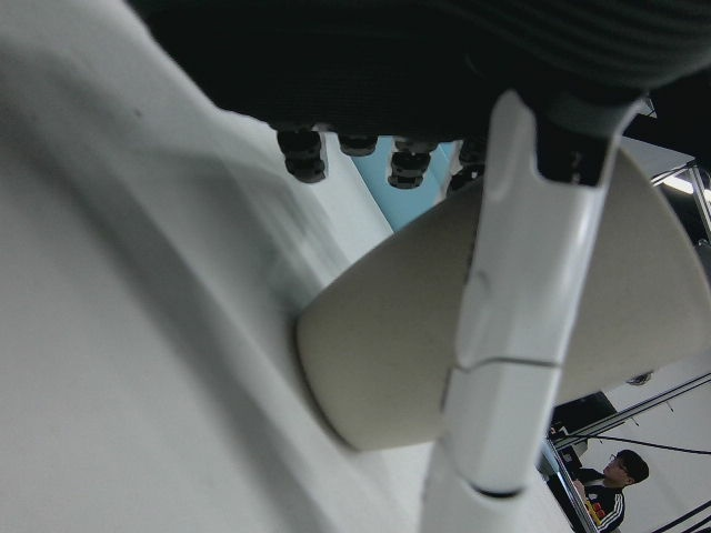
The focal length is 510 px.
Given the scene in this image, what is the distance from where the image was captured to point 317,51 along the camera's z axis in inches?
3.24

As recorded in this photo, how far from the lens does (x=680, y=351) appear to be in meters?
0.123

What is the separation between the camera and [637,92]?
6.9 centimetres

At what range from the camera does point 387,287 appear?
14.5 centimetres

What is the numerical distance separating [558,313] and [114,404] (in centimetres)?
7.4

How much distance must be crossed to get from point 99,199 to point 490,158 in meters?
0.082

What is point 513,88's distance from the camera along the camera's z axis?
0.077 m

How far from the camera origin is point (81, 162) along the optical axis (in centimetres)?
11.1

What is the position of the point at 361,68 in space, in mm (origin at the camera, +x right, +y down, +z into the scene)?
(1, -32, 85)

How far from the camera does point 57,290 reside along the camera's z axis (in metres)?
0.087

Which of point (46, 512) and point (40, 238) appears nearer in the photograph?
point (46, 512)

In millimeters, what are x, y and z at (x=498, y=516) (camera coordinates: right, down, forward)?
(25, 45, 91)

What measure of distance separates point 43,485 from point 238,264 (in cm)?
9.4

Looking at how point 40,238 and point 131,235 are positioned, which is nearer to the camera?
point 40,238

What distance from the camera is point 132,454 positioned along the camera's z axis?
0.275 feet

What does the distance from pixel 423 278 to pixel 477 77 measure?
0.063 m

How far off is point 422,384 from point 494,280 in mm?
65

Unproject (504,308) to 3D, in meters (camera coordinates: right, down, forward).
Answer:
(0.024, 0.007, 0.083)

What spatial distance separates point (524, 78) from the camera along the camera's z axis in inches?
2.93

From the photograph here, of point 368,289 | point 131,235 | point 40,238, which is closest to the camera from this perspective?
point 40,238

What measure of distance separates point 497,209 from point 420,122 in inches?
0.96

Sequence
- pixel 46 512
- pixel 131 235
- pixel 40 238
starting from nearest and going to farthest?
pixel 46 512 → pixel 40 238 → pixel 131 235
